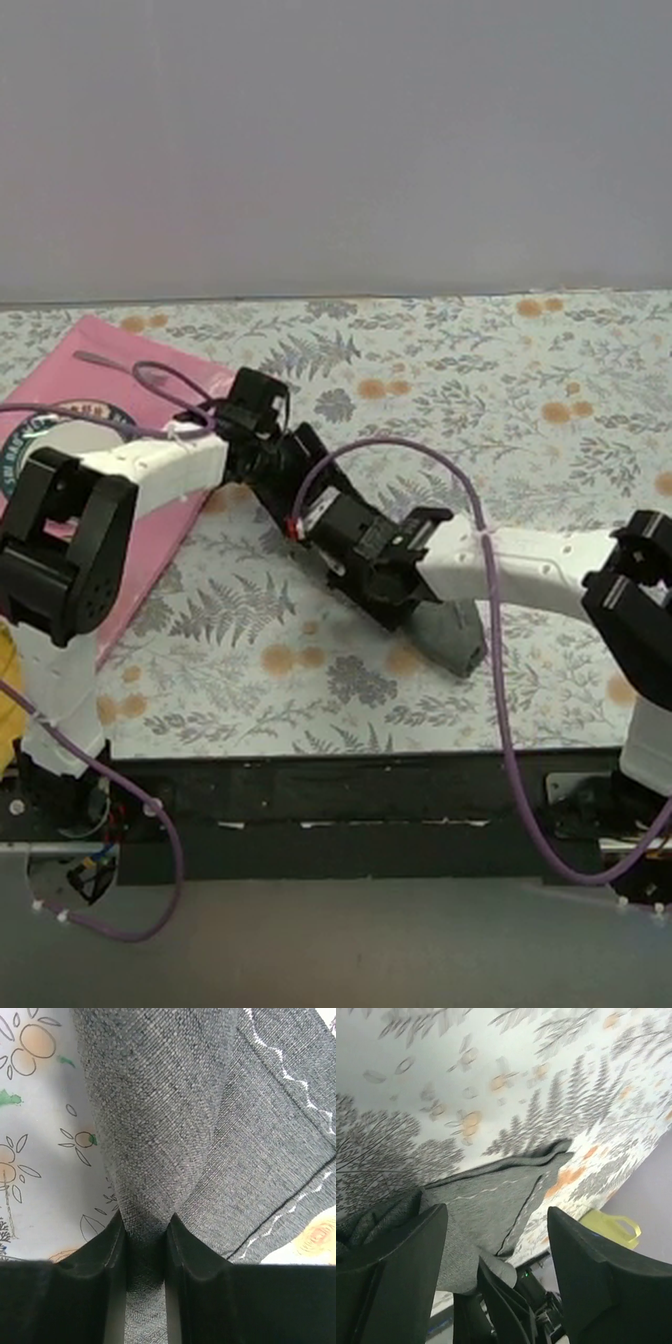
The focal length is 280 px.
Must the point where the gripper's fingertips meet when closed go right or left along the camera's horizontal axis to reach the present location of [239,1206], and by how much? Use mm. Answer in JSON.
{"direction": "right", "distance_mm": 53}

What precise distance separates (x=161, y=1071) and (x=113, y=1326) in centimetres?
7.4

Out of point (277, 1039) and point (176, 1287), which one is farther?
point (277, 1039)

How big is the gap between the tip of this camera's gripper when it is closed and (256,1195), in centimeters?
6.6

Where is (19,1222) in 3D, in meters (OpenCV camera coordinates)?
(-0.078, 0.024, 0.139)

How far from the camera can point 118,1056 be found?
0.249 ft

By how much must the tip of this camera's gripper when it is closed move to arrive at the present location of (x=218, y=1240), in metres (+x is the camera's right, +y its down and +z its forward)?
(0.043, 0.020, 0.027)

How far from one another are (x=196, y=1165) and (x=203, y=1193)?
5.4 cm

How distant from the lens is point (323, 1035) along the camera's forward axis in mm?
129

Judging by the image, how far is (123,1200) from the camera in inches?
3.97

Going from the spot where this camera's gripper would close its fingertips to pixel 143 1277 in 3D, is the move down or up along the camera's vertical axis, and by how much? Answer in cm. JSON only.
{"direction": "down", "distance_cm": 2.4}

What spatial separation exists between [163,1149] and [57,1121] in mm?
56

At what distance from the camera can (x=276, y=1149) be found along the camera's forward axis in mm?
154

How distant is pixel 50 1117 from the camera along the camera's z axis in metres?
0.12

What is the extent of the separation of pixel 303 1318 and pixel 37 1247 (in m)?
0.15

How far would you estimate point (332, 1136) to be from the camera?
0.16m

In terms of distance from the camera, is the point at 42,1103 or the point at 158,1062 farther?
the point at 42,1103

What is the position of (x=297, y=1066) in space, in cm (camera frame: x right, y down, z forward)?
(6.1, -5.2, 13.3)

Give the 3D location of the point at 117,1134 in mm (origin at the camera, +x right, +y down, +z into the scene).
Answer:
(-16, -14, 89)

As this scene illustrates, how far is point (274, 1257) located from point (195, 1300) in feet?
0.57

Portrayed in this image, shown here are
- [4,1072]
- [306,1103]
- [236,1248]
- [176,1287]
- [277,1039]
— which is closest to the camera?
[176,1287]

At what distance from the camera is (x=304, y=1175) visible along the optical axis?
16.7cm

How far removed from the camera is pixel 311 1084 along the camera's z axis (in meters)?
0.14

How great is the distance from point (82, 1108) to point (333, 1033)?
11.8 cm

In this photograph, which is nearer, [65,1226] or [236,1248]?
[65,1226]

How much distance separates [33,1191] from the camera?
0.13m

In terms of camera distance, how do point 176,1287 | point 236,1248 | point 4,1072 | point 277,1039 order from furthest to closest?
point 236,1248 → point 277,1039 → point 4,1072 → point 176,1287
